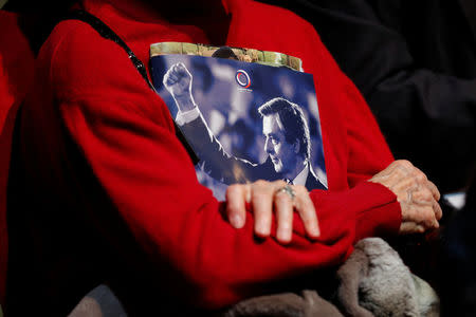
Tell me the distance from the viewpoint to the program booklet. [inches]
29.0 inches
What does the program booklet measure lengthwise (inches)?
8.5 inches
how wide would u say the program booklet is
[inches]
6.0 inches
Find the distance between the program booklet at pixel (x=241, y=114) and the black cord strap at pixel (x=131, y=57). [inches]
4.8 inches
